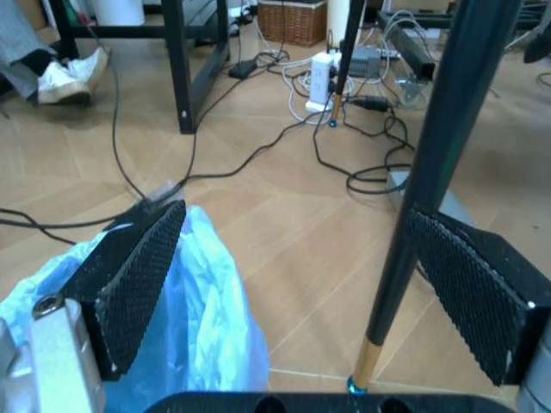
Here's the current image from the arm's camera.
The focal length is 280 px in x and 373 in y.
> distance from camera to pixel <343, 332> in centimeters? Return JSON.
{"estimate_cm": 51.7}
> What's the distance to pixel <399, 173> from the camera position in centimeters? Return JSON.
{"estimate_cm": 76.8}
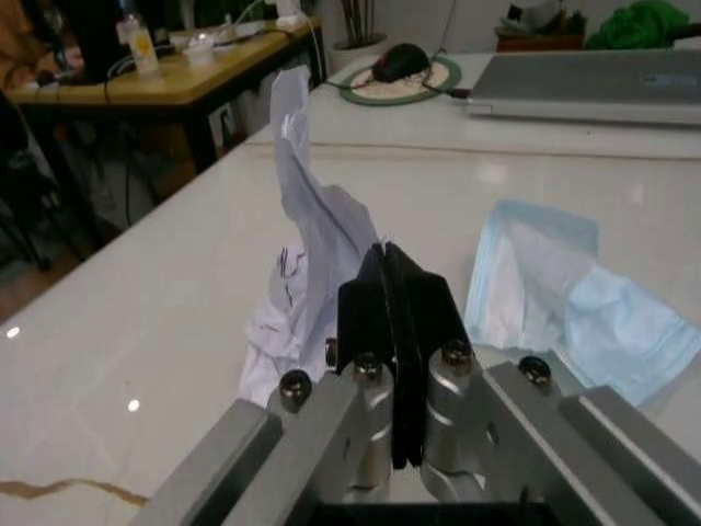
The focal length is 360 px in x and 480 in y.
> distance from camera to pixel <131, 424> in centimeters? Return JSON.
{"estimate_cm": 22.8}
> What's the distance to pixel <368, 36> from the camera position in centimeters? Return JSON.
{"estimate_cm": 226.3}
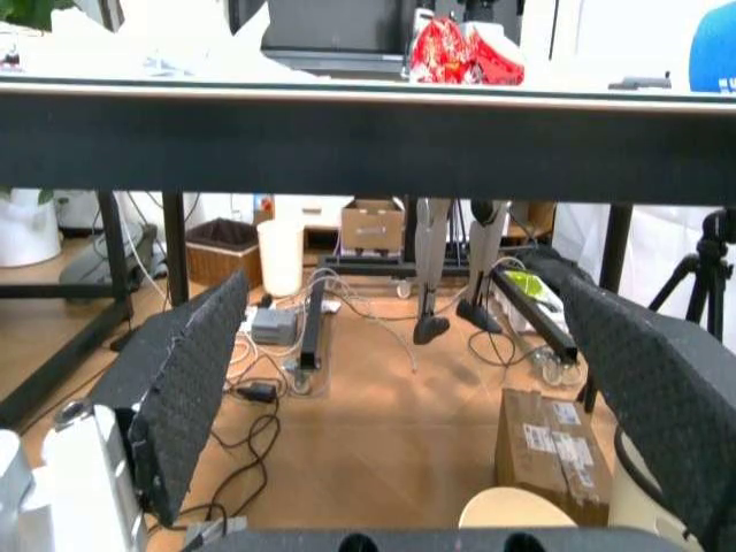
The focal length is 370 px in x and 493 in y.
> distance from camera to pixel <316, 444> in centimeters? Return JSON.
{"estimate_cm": 116.5}
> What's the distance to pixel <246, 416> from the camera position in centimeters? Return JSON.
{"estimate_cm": 124.5}
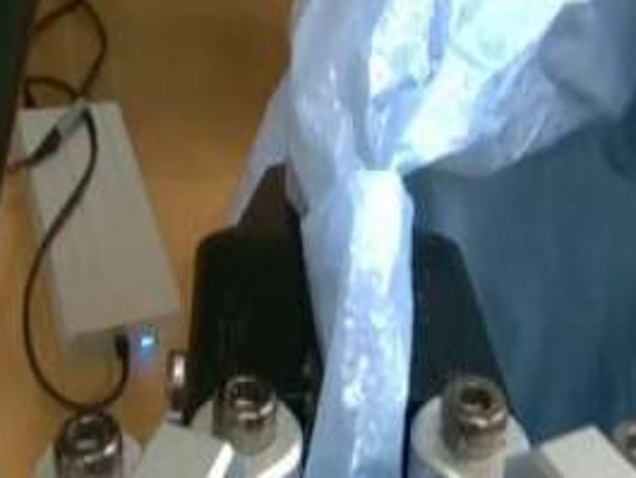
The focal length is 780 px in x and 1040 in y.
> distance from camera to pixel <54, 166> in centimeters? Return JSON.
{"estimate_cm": 89.3}
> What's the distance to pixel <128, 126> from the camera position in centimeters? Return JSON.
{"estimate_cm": 102.5}
